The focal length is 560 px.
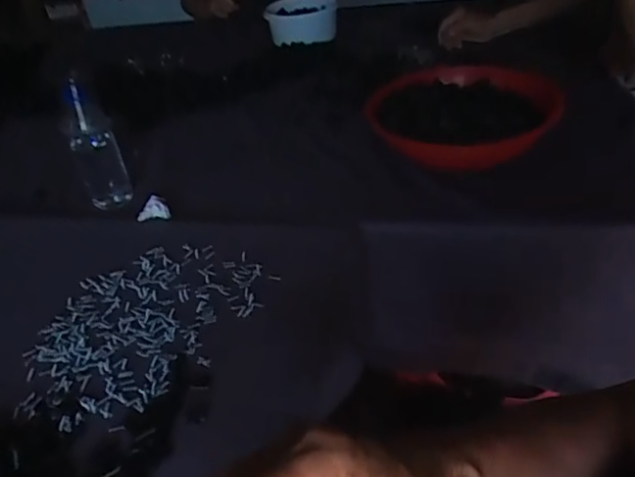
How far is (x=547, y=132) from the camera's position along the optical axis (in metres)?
0.68

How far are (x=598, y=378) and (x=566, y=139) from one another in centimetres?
32.3

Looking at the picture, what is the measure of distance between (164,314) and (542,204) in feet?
1.77

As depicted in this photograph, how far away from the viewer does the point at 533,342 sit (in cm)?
75.4

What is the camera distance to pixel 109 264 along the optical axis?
666 millimetres

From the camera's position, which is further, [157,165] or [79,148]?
[157,165]

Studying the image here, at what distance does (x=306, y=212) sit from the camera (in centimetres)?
69.0

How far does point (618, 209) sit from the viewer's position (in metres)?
0.82

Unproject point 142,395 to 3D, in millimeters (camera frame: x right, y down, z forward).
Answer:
(-157, 140, 501)

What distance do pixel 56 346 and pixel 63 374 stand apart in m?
0.04

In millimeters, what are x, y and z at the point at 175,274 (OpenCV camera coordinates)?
(-161, 41, 636)

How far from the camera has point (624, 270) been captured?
67.5cm

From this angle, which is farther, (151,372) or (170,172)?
(170,172)

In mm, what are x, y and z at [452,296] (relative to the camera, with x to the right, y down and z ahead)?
(153, 66, 634)

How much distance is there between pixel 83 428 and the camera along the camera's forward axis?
479 millimetres

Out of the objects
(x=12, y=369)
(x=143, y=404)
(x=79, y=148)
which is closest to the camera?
(x=143, y=404)

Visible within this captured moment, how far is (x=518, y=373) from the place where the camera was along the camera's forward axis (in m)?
0.78

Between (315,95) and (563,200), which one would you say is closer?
(563,200)

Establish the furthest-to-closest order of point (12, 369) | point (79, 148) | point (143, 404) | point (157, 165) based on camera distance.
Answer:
point (157, 165), point (79, 148), point (12, 369), point (143, 404)

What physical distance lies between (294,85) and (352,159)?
353mm

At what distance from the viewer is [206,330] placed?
0.56 meters

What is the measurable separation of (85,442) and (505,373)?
554 mm

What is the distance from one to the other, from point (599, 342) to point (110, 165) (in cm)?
71.6
